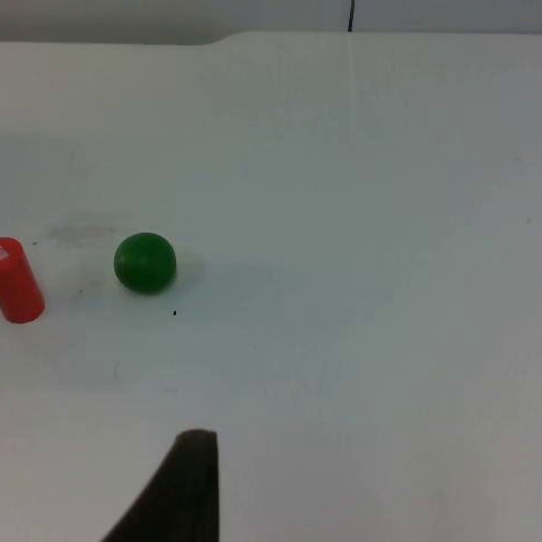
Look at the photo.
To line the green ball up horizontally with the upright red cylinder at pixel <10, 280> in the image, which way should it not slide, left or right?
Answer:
right
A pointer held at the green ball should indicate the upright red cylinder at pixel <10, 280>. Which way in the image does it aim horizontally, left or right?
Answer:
left
